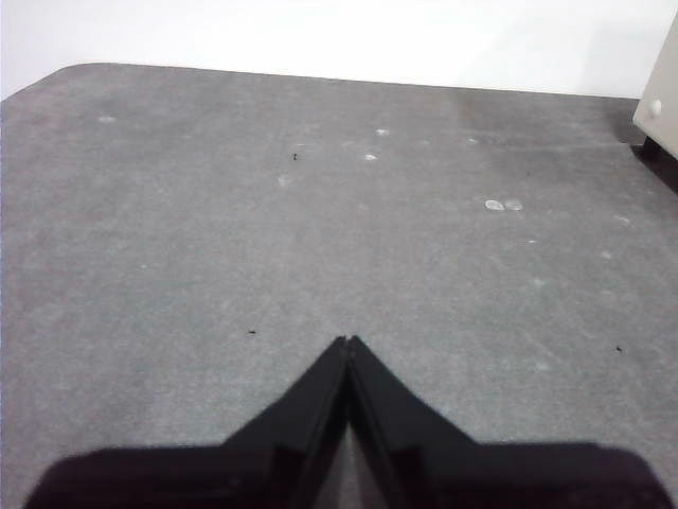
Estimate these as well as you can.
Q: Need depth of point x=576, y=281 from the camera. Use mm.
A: 345
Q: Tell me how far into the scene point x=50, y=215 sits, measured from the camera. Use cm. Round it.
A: 37
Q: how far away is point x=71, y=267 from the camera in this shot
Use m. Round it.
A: 0.32
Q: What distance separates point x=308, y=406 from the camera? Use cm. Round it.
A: 9
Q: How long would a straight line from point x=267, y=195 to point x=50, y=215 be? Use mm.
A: 167
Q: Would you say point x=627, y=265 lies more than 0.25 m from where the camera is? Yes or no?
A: yes
